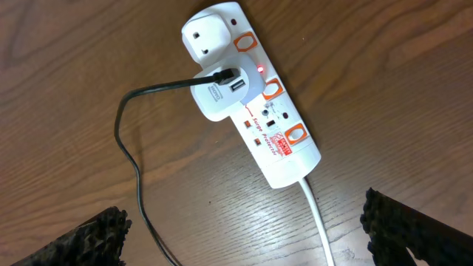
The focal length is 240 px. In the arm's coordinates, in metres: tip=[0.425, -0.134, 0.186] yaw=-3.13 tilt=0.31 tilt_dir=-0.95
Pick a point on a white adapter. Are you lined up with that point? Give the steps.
White adapter: pixel (218, 96)
Where the gripper would land: (263, 137)
Offset right in the image: about -0.041 m
Offset up in the image: about 0.044 m
Image right, in the arm's axes = (cos(yaw), sin(yaw)) = (cos(-3.13), sin(-3.13)) = (-1.000, -0.012)
Image up, in the arm's axes = (-sin(yaw), cos(yaw)) = (0.012, -1.000)
Move = offset right * image right + offset up * image up = -0.041 * (-1.000, -0.012) + 0.044 * (0.012, -1.000) = (0.042, -0.044) m
Target = tip + move = (0.425, -0.134) + (0.042, -0.044) = (0.467, -0.178) m
Distance to move = sqrt(0.042^2 + (-0.044)^2) = 0.061 m
Lined up (within 0.02 m)? 0.061 >= 0.02, so no
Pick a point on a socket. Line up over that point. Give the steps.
Socket: pixel (277, 140)
Where the gripper would land: (263, 137)
Offset right in the image: about 0.015 m
Offset up in the image: about -0.002 m
Image right, in the arm's axes = (cos(yaw), sin(yaw)) = (cos(-3.13), sin(-3.13)) = (-1.000, -0.012)
Image up, in the arm's axes = (-sin(yaw), cos(yaw)) = (0.012, -1.000)
Move = offset right * image right + offset up * image up = 0.015 * (-1.000, -0.012) + (-0.002) * (0.012, -1.000) = (-0.015, 0.002) m
Target = tip + move = (0.425, -0.134) + (-0.015, 0.002) = (0.410, -0.132) m
Distance to move = sqrt((-0.015)^2 + 0.002^2) = 0.015 m
Lined up before moving (within 0.02 m)? 0.015 < 0.02, so yes
